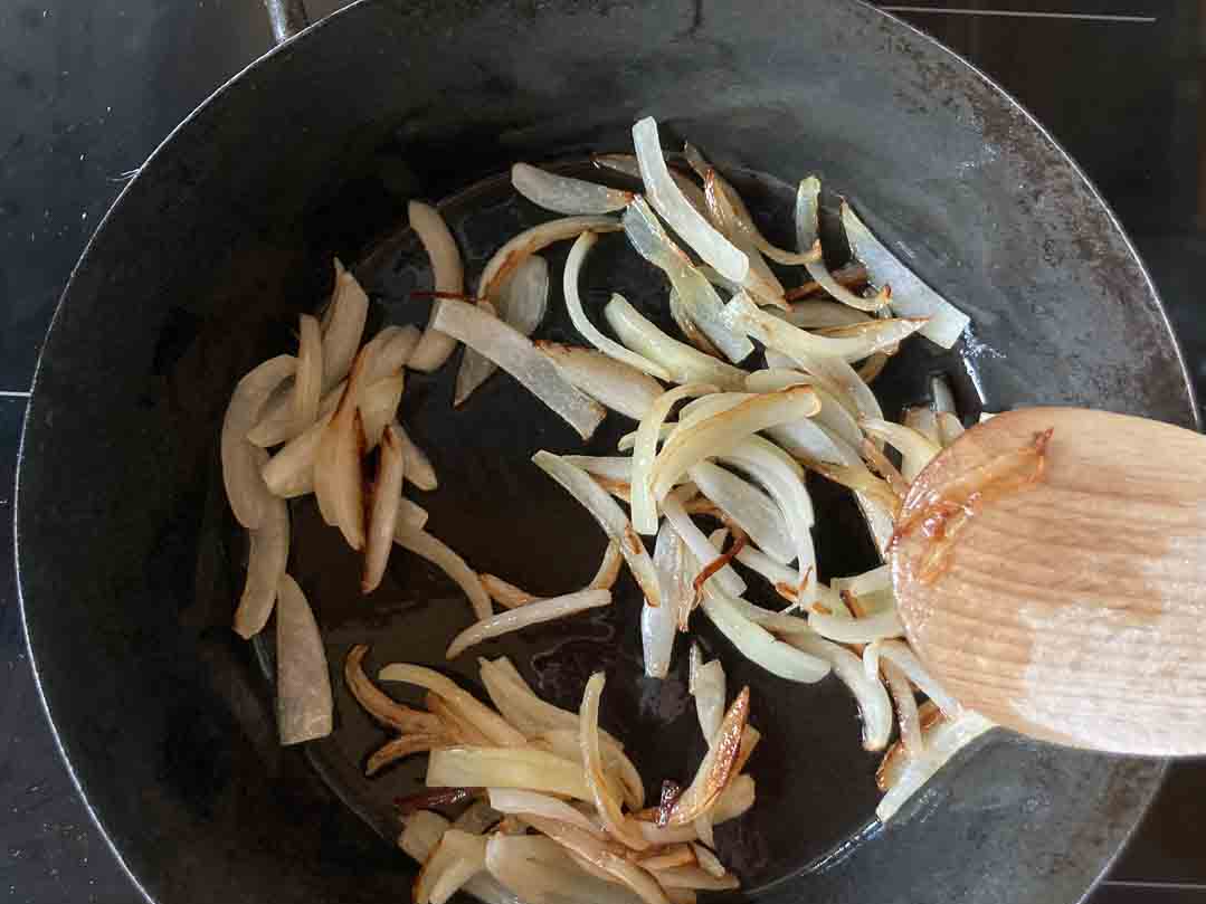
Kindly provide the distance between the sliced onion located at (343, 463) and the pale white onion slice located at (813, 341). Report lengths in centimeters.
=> 12.0 cm
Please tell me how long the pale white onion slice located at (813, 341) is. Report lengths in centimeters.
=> 4.7 cm
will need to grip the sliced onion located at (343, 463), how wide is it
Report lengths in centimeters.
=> 1.2 cm
